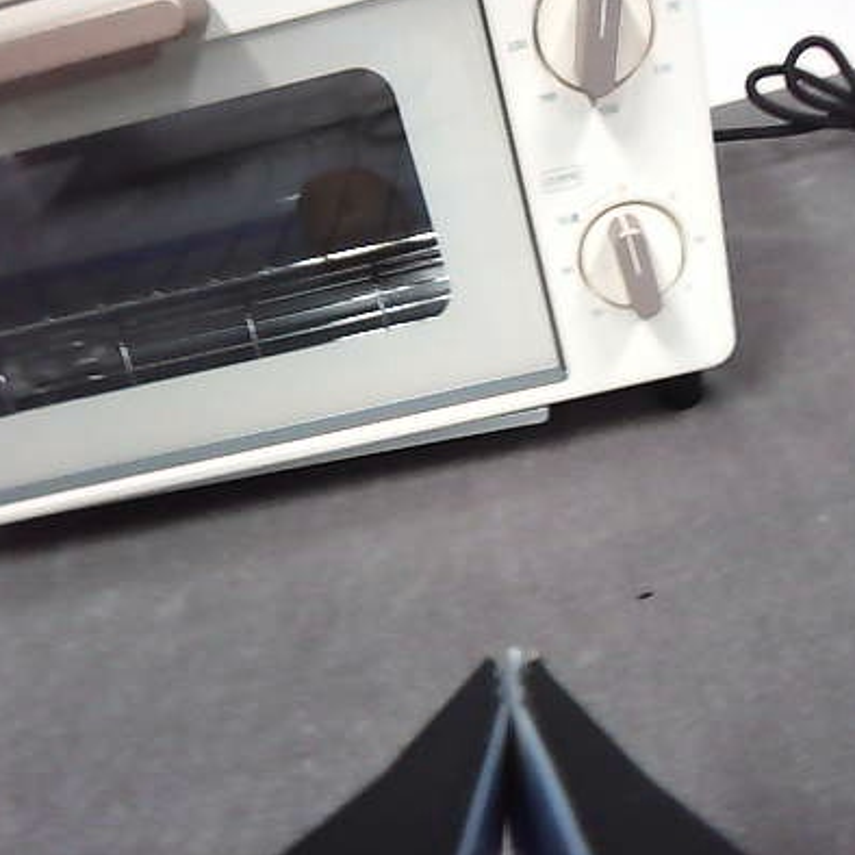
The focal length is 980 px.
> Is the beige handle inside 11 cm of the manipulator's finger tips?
No
